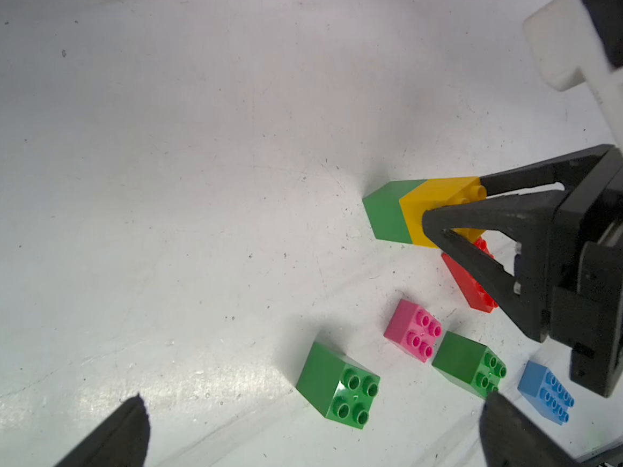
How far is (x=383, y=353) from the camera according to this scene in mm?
291

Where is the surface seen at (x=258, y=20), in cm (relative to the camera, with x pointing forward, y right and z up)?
(21.6, -3.3, 12.5)

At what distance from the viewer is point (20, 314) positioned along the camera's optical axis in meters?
0.17

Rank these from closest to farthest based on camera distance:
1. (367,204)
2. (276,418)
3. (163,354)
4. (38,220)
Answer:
(38,220) → (163,354) → (276,418) → (367,204)

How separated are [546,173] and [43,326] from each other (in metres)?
0.27

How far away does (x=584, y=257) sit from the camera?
0.14 metres

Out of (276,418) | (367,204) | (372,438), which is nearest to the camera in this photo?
(276,418)

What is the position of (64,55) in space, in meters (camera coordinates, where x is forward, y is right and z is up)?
(0.167, -0.121, 0.082)

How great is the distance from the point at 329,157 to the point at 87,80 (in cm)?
15.0

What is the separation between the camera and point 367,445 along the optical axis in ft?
0.95

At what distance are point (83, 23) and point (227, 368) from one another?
0.19 metres

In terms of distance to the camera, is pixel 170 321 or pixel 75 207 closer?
pixel 75 207

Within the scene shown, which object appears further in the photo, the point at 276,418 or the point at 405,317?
the point at 405,317

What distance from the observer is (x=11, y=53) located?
157 millimetres

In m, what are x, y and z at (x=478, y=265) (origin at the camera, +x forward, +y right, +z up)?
(0.203, 0.091, -0.016)

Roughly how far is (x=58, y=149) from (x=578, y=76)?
0.23 metres

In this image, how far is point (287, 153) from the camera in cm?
23.4

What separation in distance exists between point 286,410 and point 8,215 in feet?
0.63

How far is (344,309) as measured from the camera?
0.880ft

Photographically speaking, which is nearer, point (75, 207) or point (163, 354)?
point (75, 207)

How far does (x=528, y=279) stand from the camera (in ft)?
0.55

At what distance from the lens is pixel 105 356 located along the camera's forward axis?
0.19m

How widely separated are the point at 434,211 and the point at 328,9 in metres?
0.15
